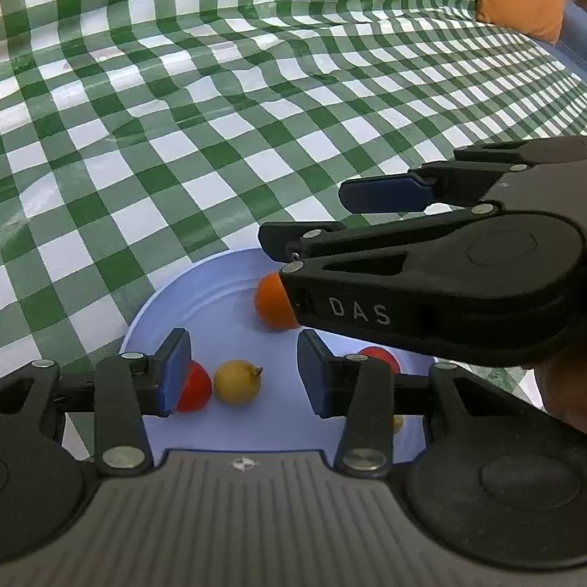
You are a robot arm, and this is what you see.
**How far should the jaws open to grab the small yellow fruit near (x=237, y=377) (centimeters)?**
Somewhere near 2.6 centimetres.

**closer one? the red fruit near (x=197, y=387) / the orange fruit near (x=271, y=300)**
The red fruit, I think.

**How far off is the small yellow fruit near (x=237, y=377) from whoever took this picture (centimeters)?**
Its depth is about 21.2 centimetres.

